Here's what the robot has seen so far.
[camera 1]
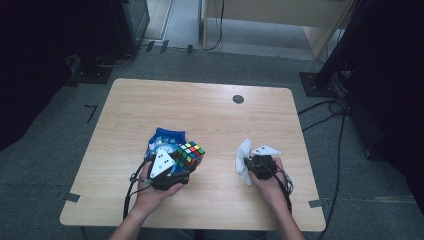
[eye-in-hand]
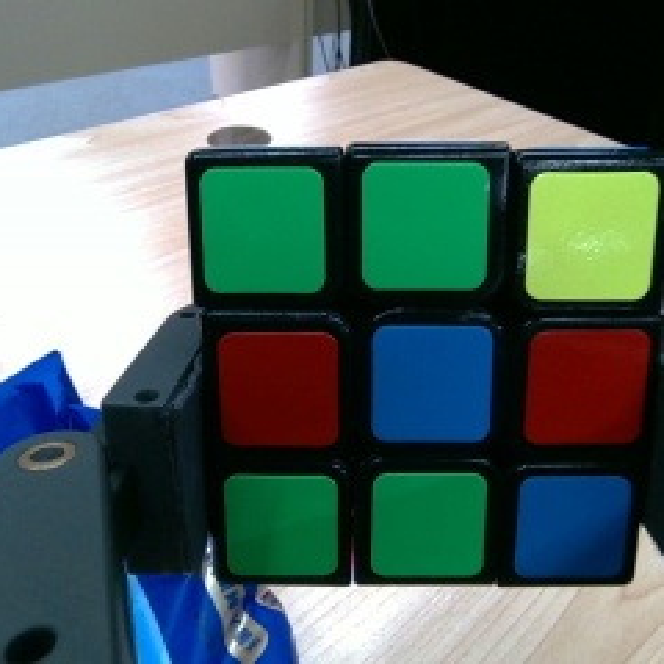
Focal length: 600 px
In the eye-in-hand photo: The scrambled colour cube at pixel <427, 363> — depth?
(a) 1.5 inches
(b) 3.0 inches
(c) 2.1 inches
(b) 3.0 inches
